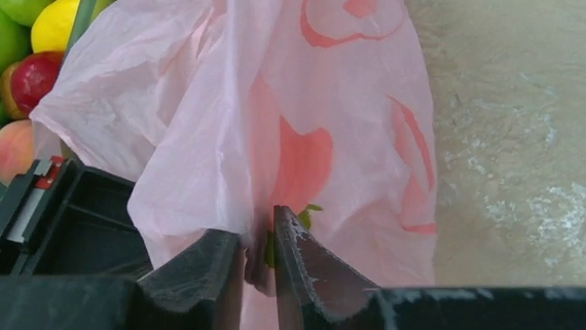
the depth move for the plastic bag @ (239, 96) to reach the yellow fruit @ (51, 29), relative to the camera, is farther
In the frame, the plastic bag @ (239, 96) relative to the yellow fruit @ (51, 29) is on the right.
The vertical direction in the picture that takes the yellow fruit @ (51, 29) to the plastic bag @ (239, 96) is down.
